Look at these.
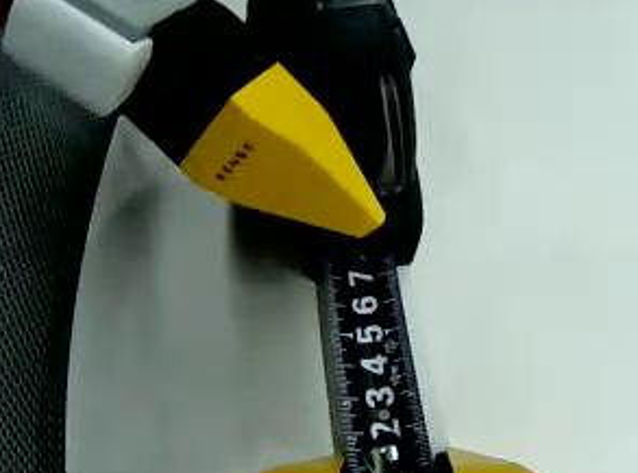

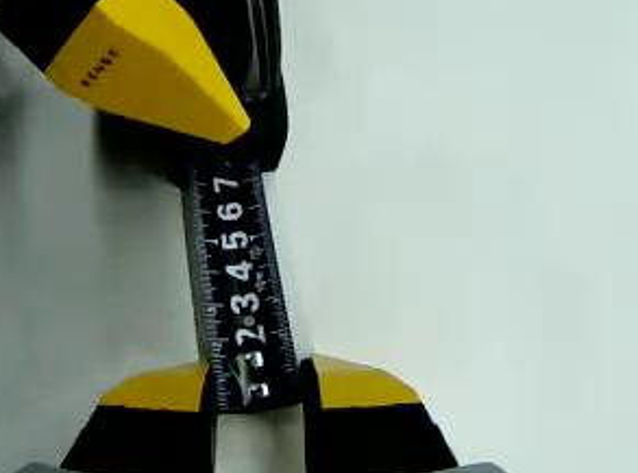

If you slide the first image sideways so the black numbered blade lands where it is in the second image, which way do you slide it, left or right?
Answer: left
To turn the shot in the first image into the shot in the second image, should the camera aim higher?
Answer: no
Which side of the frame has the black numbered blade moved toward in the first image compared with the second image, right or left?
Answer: right
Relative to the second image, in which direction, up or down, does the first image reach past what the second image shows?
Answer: up
